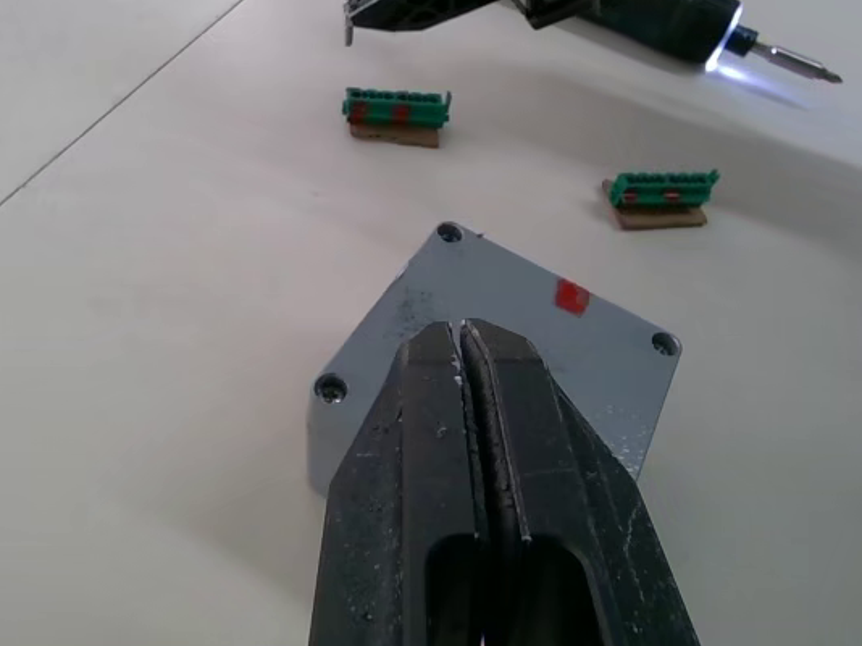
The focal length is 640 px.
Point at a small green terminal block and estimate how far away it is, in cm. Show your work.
Location: (633, 188)
Edge pixels: (609, 191), (710, 187)
Size in the image = √((710 - 609)² + (191 - 187)²) = 101 px
Physical size ≈ 4.3 cm
Distance = focal length × physical size / size in the image = 640 × 4.3 / 101 = 27.2 cm
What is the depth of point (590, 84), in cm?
35.0
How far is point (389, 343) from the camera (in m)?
0.166
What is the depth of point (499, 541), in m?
0.060
